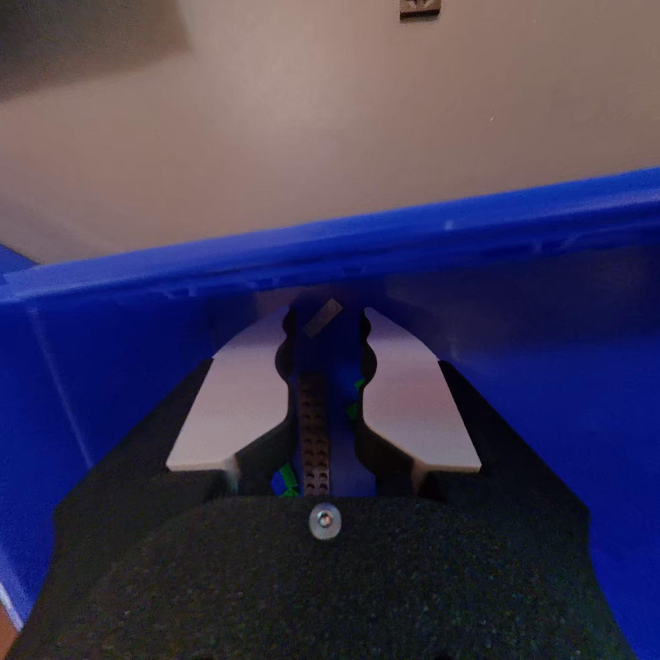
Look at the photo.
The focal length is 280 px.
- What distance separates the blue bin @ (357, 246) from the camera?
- Estimated at 2.0 in.
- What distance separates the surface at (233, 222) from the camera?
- Estimated at 5.7 in.
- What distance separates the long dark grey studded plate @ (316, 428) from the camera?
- Estimated at 6.5 in.
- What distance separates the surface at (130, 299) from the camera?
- Estimated at 3.5 in.
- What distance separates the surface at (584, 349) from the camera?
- Estimated at 5.6 in.
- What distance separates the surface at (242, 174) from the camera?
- Estimated at 5.4 in.
